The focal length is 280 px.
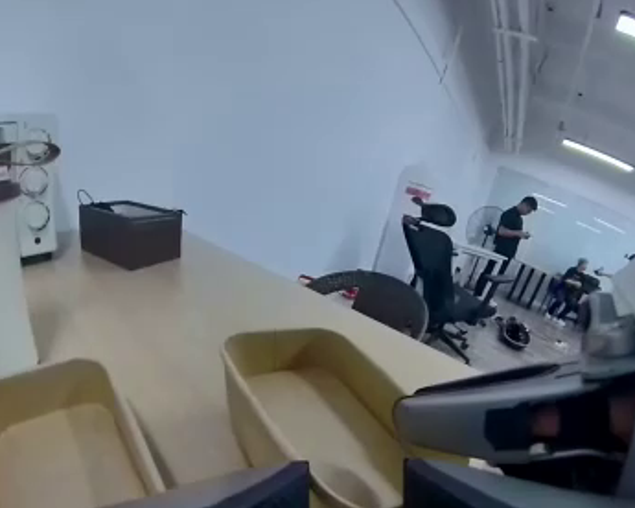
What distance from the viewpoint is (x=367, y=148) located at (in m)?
1.747

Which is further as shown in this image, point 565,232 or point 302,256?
point 565,232

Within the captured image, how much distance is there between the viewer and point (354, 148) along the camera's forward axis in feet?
5.387

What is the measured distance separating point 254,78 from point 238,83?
0.078 m

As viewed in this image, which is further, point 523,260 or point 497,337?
point 523,260

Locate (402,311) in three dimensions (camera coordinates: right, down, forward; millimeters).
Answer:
(322, 215, 1005)

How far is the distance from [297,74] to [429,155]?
5.768ft

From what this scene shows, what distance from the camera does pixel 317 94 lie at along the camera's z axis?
1284mm

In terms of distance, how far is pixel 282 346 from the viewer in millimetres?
189

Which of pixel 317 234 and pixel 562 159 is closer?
pixel 317 234

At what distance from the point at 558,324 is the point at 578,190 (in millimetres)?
2292

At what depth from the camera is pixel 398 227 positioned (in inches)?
90.49

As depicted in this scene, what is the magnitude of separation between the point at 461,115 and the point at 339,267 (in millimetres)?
2363

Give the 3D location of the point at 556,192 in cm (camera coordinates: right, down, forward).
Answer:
(387.8, -124.6, 372.5)

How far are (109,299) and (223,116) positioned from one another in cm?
81.0

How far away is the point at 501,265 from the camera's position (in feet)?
10.698

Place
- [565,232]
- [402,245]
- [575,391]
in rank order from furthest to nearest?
[565,232]
[402,245]
[575,391]

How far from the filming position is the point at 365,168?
1.806 m

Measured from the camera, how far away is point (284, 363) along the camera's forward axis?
0.619 feet

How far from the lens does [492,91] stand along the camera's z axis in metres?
3.247

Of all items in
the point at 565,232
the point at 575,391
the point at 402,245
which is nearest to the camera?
the point at 575,391

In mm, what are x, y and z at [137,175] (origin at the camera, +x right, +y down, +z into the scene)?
(-542, -254, 796)

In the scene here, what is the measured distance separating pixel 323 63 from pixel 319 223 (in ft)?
2.661
